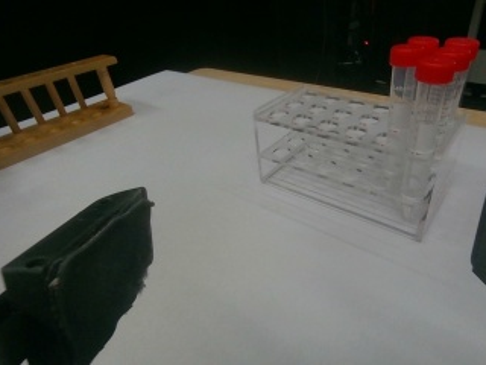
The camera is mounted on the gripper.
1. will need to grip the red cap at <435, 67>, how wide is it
1.9 centimeters
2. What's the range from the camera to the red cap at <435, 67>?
18.5 centimeters
